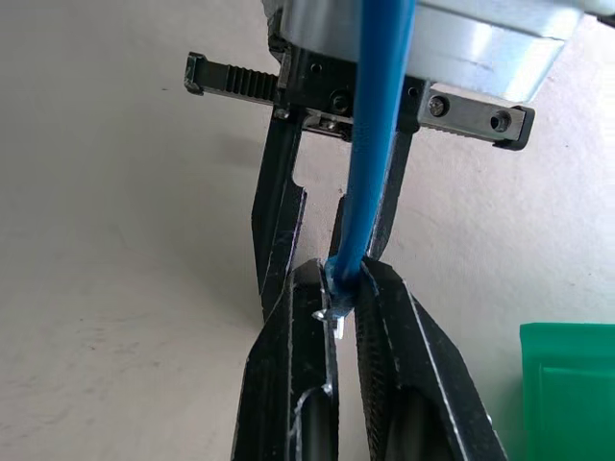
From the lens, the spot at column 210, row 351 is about 0.129 meters away.
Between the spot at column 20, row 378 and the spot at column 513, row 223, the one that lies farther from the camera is the spot at column 513, row 223.
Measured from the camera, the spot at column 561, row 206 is 0.173 meters away.
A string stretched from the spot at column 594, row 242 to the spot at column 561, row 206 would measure 0.021 meters.
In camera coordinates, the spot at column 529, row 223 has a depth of 0.167 meters.
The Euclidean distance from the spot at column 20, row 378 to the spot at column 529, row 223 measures 0.202 meters.
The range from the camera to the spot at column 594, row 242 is 0.169 meters.
